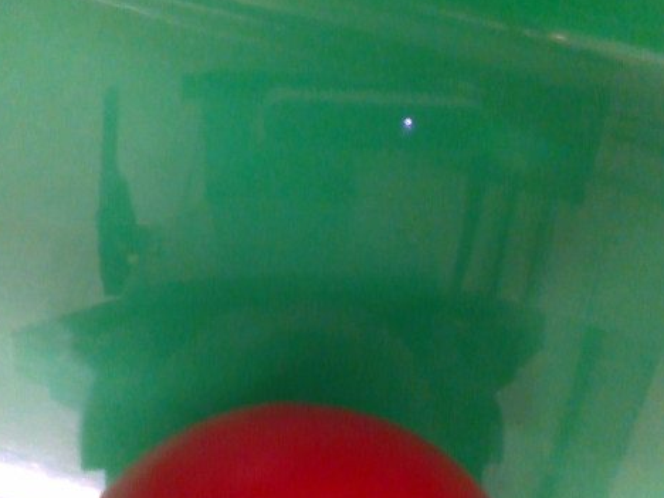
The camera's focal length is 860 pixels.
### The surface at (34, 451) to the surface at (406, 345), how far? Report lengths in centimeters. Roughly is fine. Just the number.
7

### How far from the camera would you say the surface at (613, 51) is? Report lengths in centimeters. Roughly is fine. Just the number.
16

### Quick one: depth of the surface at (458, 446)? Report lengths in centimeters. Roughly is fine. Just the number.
17

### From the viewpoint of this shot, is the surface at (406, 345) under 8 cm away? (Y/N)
N.

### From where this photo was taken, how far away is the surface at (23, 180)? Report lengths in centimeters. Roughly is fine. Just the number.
16

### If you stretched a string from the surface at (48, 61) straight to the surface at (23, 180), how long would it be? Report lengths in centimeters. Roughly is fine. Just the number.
2

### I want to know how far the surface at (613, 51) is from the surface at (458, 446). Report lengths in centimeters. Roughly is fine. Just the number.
8

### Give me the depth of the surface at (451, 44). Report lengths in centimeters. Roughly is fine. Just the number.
16

